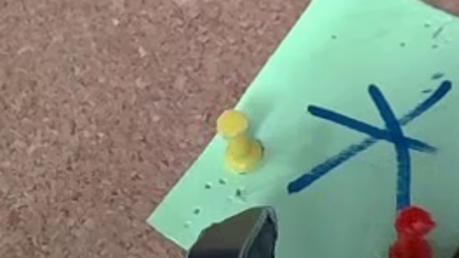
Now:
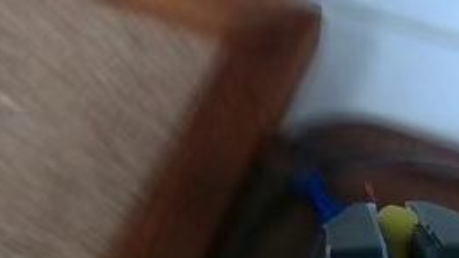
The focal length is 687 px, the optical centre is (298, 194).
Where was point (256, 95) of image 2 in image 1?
out of view
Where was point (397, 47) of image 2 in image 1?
out of view
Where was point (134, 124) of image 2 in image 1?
out of view
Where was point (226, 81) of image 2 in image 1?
out of view
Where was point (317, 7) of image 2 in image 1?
out of view
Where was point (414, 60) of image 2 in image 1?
out of view
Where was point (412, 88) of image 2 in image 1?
out of view
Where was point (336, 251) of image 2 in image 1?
on the gripper
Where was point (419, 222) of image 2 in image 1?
on the gripper
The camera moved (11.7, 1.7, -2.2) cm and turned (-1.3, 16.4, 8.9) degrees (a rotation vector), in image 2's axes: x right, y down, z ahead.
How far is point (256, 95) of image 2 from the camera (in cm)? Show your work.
Same point in image 1: out of view, so can't triangulate
Depth by eye: about 15.9 cm
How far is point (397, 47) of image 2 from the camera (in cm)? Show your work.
Same point in image 1: out of view, so can't triangulate
Depth by eye: about 18.6 cm
